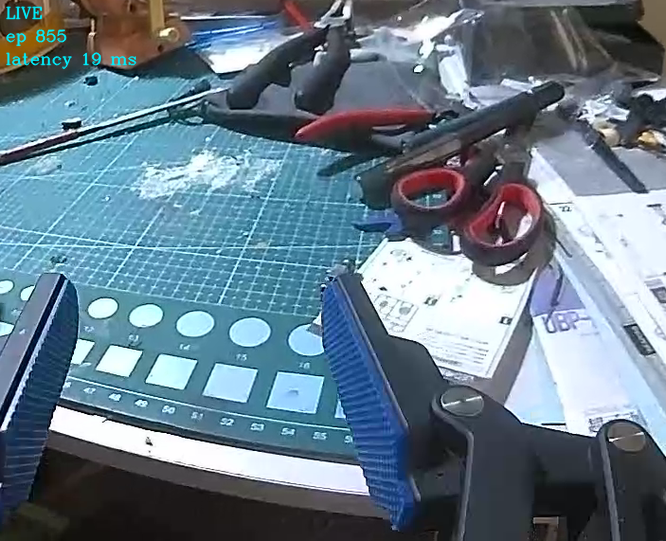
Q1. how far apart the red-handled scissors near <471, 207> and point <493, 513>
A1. 20.2 cm.

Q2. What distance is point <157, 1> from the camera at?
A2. 40.3 cm.

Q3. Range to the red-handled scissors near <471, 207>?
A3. 25.7 cm.

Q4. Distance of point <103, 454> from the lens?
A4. 17.6 cm.

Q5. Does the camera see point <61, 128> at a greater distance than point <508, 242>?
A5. Yep.

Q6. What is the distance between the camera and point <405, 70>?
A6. 37.1 cm.

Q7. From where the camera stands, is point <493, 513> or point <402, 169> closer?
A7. Point <493, 513>.

